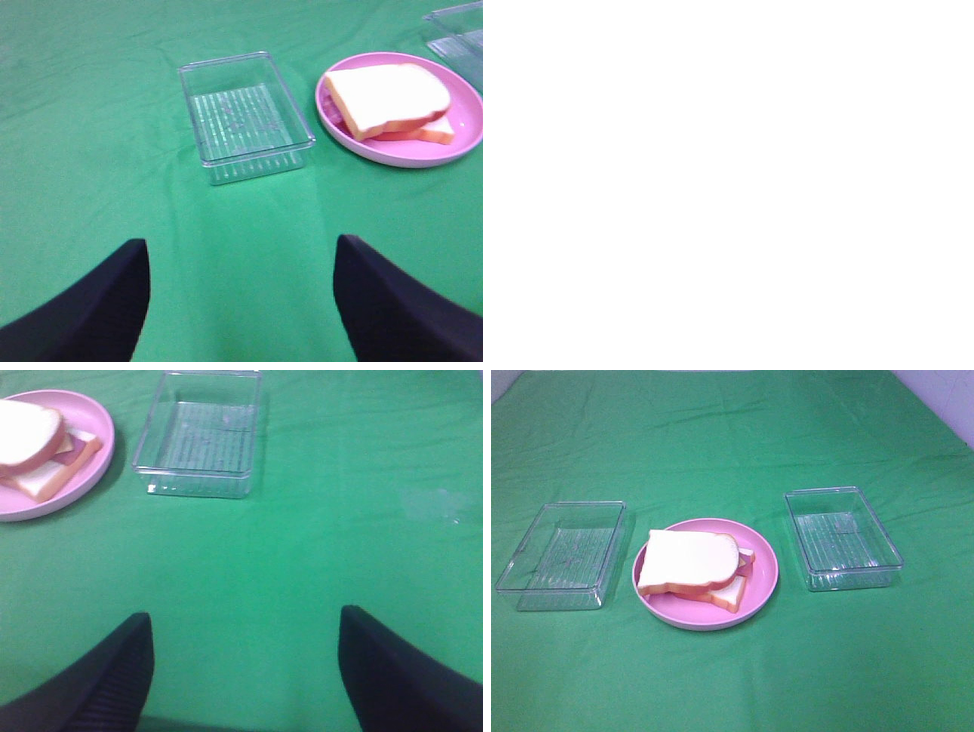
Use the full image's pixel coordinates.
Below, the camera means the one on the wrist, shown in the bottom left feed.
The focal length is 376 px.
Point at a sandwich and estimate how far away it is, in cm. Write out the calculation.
Position in the image: (33, 448)
Edge pixels: (18, 489), (57, 410)
Apparent size = √((57 − 18)² + (489 − 410)²) = 88 px
Physical size ≈ 10.6 cm
Depth = focal length × physical size ÷ apparent size = 376 × 10.6 ÷ 88 = 45.3 cm
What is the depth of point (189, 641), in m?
0.351
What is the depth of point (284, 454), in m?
0.483
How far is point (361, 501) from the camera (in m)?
0.441
